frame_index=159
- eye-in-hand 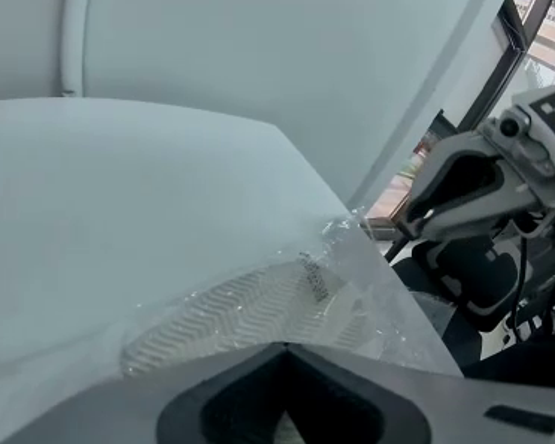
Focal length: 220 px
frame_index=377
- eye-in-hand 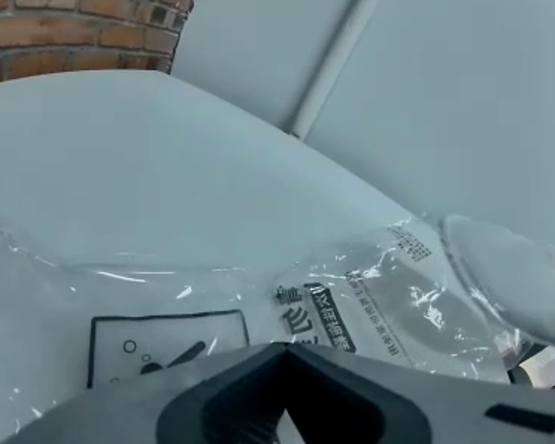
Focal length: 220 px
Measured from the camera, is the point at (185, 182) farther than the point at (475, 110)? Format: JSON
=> {"value": false}
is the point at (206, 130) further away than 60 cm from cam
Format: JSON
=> {"value": false}
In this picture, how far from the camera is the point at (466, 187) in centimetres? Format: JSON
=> {"value_cm": 46.0}
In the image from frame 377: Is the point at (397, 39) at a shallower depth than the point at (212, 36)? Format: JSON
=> {"value": true}
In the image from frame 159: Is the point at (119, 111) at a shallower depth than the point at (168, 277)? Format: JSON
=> {"value": false}
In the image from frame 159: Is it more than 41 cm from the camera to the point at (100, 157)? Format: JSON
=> {"value": false}
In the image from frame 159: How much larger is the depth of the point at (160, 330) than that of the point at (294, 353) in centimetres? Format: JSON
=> {"value_cm": 2.2}
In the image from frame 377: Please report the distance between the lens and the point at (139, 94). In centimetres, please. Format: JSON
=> {"value_cm": 29.9}
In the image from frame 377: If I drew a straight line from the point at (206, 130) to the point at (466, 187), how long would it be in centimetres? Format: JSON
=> {"value_cm": 58.8}
